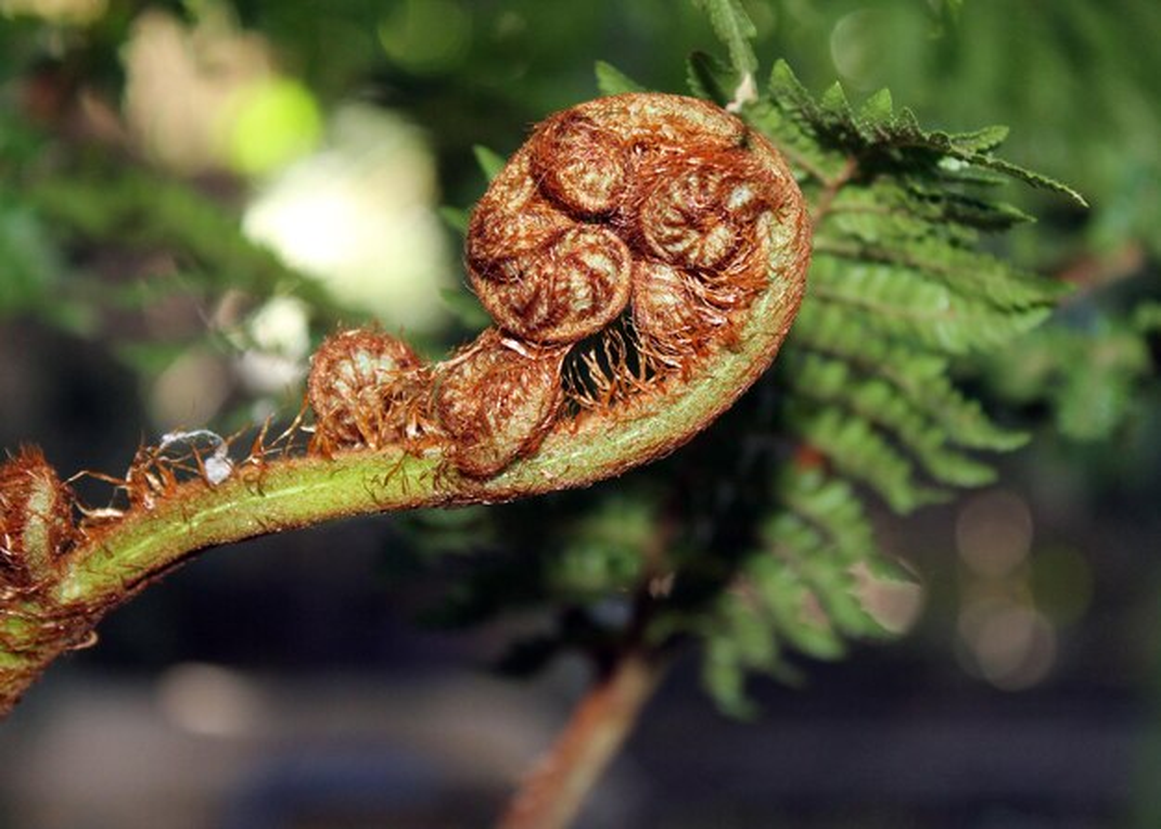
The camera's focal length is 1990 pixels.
How far from the surface at (38, 609) is the small coiled bud at (496, 401)? Somewhere around 72 millimeters.
Tell me the distance between the camera and the small coiled bud at (496, 401). Around 283 millimeters.
What's the distance to the surface at (813, 167) from the camera position? I'd estimate 321 millimeters.
Say the depth of the surface at (382, 414). That's 290 millimeters.
